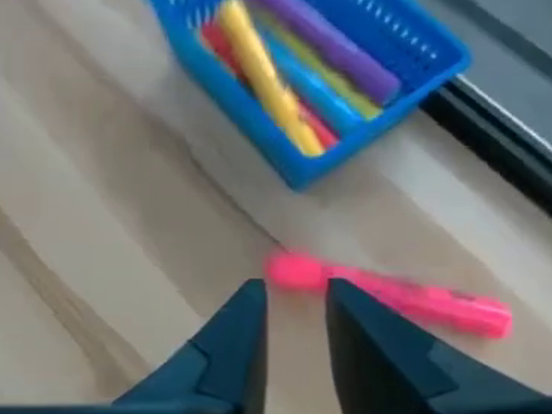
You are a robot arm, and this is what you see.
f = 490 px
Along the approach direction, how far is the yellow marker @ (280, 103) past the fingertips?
7.3 inches
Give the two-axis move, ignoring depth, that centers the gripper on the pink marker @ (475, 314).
right by 3.9 inches; down by 3.0 inches
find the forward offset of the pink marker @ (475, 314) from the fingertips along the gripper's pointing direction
4.7 inches
